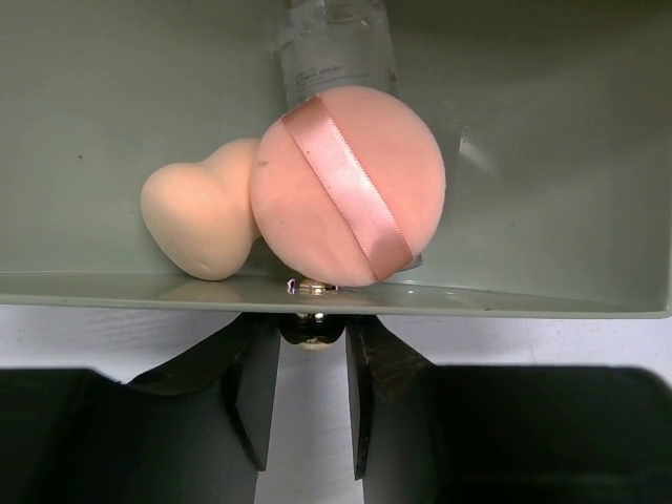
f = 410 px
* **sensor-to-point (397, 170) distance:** 12.1 cm
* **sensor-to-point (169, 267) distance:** 16.1 cm
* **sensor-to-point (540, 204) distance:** 17.5 cm
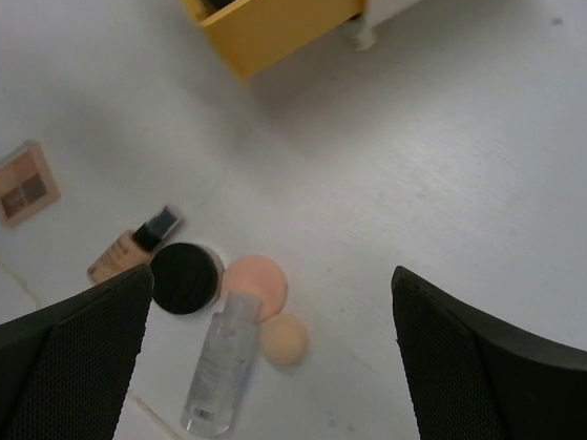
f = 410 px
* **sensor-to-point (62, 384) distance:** 8.9 cm
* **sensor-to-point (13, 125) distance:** 43.0 cm
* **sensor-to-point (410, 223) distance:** 34.6 cm
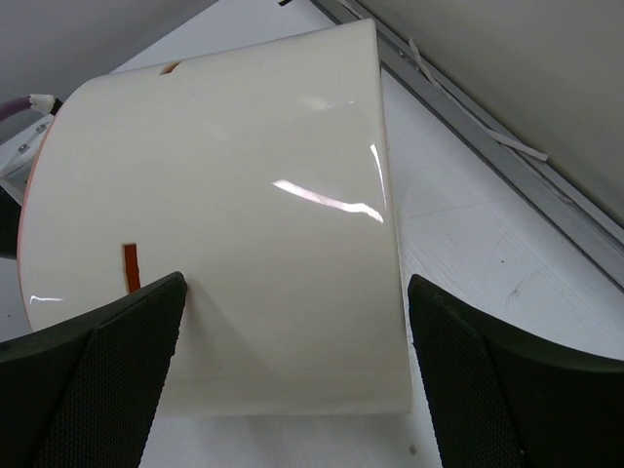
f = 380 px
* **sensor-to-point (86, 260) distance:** 15.7 cm
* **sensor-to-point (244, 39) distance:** 58.5 cm
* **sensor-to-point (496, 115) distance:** 42.8 cm
